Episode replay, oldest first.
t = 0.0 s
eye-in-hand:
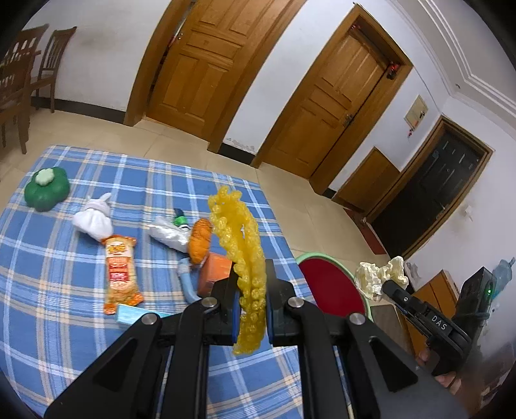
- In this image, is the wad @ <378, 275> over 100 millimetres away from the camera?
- yes
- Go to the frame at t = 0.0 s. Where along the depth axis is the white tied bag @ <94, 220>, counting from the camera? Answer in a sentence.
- Looking through the camera, the white tied bag @ <94, 220> is about 191 millimetres away.
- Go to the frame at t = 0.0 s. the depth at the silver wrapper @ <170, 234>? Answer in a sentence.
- The distance from the camera to the silver wrapper @ <170, 234> is 251 millimetres.
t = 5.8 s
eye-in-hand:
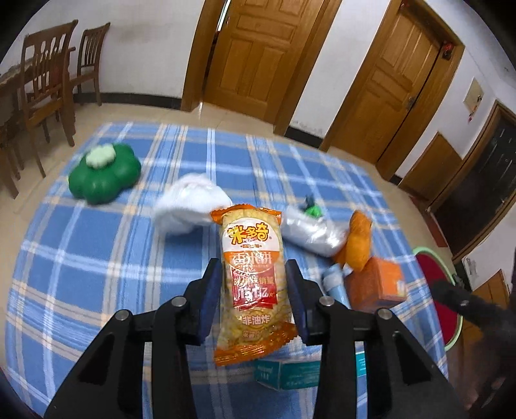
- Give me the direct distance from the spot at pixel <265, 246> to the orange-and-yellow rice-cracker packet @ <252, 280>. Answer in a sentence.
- The distance separating the spot at pixel <265, 246> and the orange-and-yellow rice-cracker packet @ <252, 280> is roughly 22 millimetres.
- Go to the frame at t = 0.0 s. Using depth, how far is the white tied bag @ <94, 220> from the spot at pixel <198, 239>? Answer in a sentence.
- Measured in 3D, the distance from the white tied bag @ <94, 220> to the spot at pixel <198, 239> is 145 millimetres.
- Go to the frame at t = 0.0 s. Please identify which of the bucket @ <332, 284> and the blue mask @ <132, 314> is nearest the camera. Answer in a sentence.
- The nearer to the camera, of the bucket @ <332, 284> and the blue mask @ <132, 314>, is the blue mask.
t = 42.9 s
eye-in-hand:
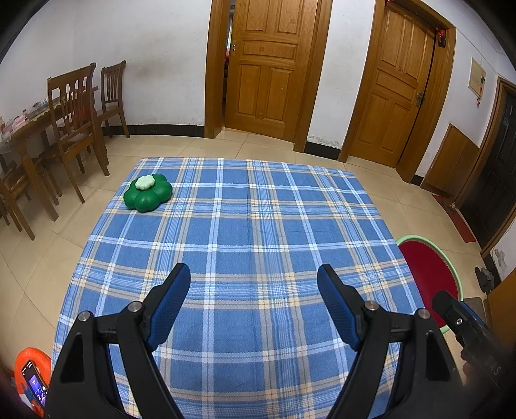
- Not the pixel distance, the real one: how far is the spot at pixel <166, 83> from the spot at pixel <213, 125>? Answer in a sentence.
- The vector from the spot at pixel <166, 83> to the spot at pixel <213, 125> has a length of 676 millimetres.
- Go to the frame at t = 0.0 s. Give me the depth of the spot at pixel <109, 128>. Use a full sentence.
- The distance between the camera and the spot at pixel <109, 128> comes out to 1287 millimetres.
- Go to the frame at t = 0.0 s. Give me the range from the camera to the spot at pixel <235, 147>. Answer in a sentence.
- The spot at pixel <235, 147> has a depth from the camera of 1806 millimetres.
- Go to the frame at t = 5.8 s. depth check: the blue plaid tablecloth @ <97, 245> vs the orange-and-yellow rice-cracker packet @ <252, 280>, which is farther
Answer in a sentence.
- Depth comparison of the blue plaid tablecloth @ <97, 245> and the orange-and-yellow rice-cracker packet @ <252, 280>: the farther is the blue plaid tablecloth.
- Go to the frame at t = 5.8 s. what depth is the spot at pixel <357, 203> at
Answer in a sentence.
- The spot at pixel <357, 203> appears at a camera distance of 303 millimetres.
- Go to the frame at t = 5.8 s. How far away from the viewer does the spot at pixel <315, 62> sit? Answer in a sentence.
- The camera is separated from the spot at pixel <315, 62> by 1165 millimetres.
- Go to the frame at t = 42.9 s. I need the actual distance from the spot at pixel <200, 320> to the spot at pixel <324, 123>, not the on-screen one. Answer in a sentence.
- The Euclidean distance from the spot at pixel <200, 320> to the spot at pixel <324, 123> measures 1809 millimetres.
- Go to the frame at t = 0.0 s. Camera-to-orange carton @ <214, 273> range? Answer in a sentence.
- The orange carton @ <214, 273> has a depth from the camera of 219 millimetres.
